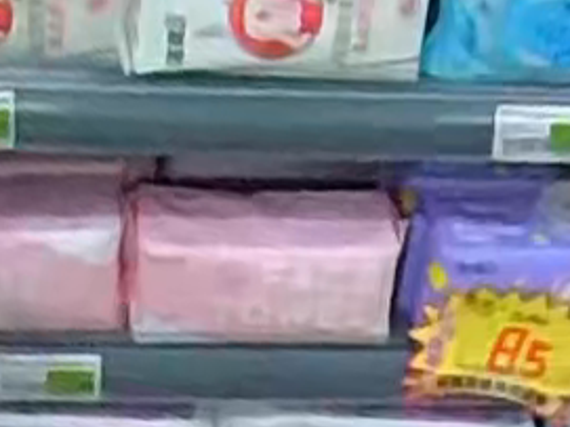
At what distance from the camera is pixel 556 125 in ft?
3.272

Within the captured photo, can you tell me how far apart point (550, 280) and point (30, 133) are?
1.335 feet

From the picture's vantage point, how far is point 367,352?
1113 mm

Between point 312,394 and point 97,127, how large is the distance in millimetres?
298

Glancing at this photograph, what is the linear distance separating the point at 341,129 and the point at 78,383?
11.96 inches

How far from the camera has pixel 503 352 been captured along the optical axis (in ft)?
3.656

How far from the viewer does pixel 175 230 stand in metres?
1.048

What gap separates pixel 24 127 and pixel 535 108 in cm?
34.8

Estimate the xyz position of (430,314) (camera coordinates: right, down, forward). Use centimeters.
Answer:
(11.1, 7.7, 109.5)

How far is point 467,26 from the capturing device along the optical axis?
0.978 m

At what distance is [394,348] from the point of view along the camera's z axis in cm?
111.1

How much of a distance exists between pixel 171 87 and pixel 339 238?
0.195 metres

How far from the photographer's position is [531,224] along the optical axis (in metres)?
1.099

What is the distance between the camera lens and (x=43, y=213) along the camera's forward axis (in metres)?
1.088

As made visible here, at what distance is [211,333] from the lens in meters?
1.088

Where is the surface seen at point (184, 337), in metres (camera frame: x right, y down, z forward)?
(-0.077, 0.095, 1.089)

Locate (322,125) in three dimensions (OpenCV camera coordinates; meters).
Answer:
(0.026, -0.060, 0.978)
